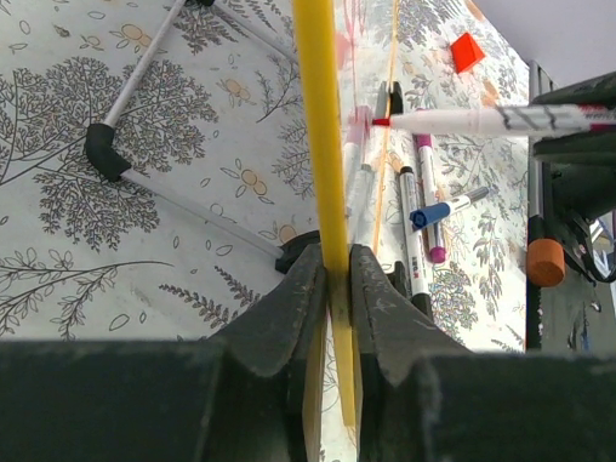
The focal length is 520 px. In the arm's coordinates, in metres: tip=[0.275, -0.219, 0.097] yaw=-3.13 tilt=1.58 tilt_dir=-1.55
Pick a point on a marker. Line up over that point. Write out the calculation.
Marker: at (426, 217)
Going straight down, the gripper lands at: (191, 357)
Offset right in the image ≈ 0.131 m
Offset up in the image ≈ 0.125 m
Image right, in the arm's axes = (cos(yaw), sin(yaw)) = (cos(-3.13), sin(-3.13)) = (-1.000, -0.012)
Image up, in the arm's axes = (-sin(yaw), cos(yaw)) = (0.012, -1.000)
Move = offset right × image right + offset up × image up = 0.131 × (-1.000, -0.012) + 0.125 × (0.012, -1.000) = (-0.130, -0.127) m
New position = tip + move = (0.275, -0.219) + (-0.130, -0.127) = (0.145, -0.346) m
Distance to move = √((-0.130)² + (-0.127)²) = 0.182 m
Lined up before moving (within 0.02 m)? 0.182 ≥ 0.02, so no
